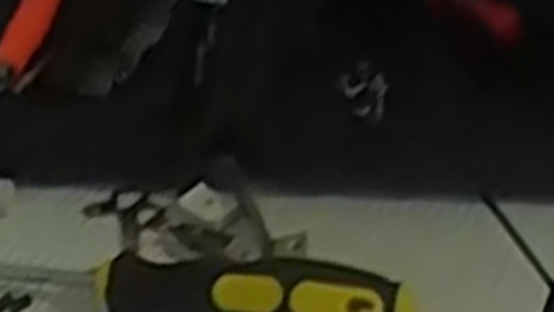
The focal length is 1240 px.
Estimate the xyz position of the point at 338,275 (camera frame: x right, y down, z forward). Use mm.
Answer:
(20, 39, 406)

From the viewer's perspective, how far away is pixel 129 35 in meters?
0.54

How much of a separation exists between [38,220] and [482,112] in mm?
180

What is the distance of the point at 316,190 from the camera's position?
1.611ft

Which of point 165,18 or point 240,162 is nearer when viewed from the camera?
point 240,162

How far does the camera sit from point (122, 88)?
513 millimetres

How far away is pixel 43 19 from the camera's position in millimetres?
542

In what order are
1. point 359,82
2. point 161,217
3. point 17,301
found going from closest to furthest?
point 17,301 → point 161,217 → point 359,82

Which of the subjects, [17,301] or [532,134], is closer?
[17,301]

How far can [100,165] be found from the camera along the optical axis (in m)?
0.49

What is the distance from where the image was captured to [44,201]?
1.590 ft

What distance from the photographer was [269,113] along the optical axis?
1.612 feet

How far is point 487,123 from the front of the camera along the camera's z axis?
0.50m

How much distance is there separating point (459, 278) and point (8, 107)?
0.641 ft

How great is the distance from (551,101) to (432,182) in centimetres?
5.7

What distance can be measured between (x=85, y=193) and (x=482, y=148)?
158mm

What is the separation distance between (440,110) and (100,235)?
14.6cm

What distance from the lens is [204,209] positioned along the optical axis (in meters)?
0.47

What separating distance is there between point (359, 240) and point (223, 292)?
0.08 m

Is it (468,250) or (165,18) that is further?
(165,18)

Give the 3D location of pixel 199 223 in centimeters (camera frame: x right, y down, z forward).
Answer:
(-2.9, 2.5, 46.5)

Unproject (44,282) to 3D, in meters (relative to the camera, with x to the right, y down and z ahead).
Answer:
(-0.082, 0.045, 0.437)

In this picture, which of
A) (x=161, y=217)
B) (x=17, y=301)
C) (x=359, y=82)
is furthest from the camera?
(x=359, y=82)
